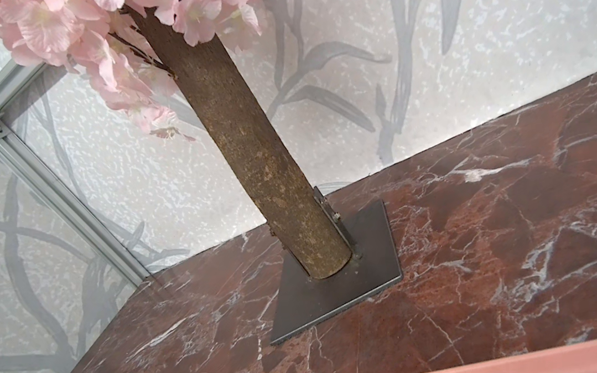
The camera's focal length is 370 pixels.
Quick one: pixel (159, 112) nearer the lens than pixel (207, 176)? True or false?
True.
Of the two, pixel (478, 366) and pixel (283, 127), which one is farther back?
Pixel (283, 127).
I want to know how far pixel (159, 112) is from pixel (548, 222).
Approximately 0.317 meters.
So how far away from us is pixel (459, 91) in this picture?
Approximately 0.471 meters.
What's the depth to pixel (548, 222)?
Approximately 0.269 meters.
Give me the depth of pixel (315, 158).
Approximately 0.585 meters.
